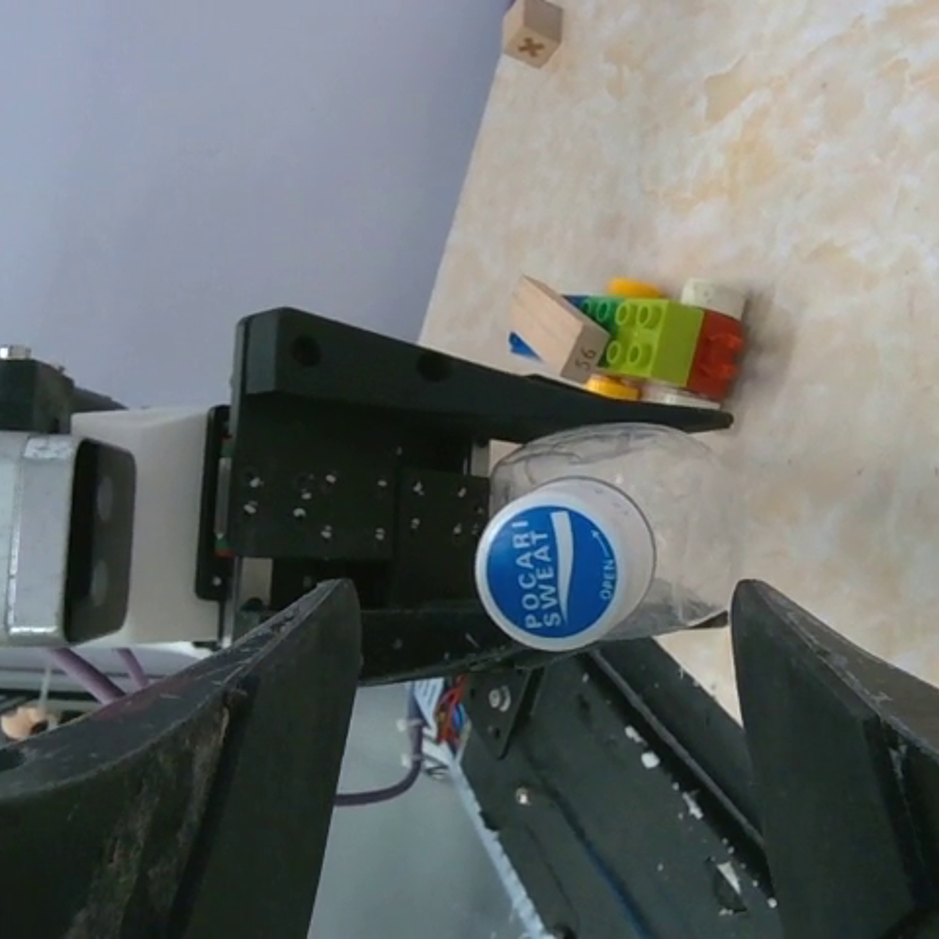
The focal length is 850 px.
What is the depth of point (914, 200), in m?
0.296
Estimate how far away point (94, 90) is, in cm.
60.3
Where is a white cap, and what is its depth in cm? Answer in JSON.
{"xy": [566, 548], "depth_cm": 15.2}
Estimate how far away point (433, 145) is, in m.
0.724
